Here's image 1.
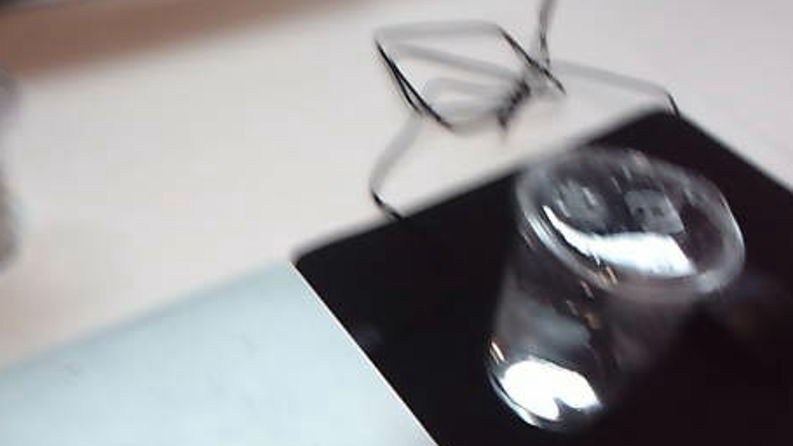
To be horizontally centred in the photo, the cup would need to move left.
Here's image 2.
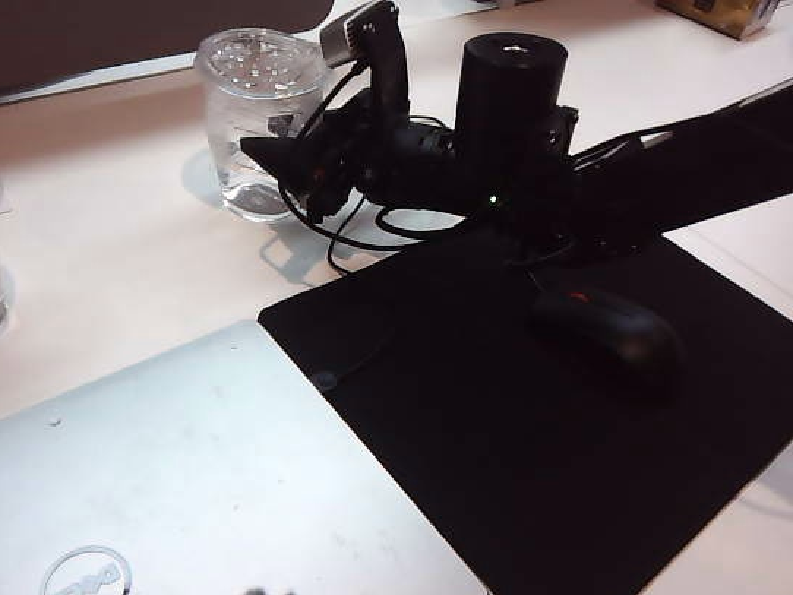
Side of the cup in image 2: left.
